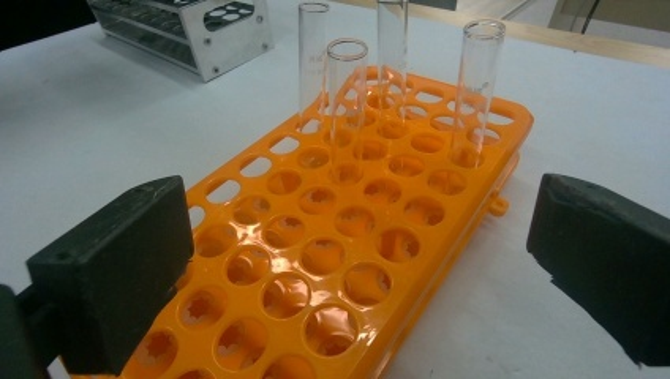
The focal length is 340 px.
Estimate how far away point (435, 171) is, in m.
0.173
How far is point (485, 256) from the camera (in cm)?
19.2
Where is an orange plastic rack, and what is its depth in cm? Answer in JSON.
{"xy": [319, 266], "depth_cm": 14.6}
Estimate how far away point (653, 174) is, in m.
0.225
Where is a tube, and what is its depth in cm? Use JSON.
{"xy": [482, 30], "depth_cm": 13.1}
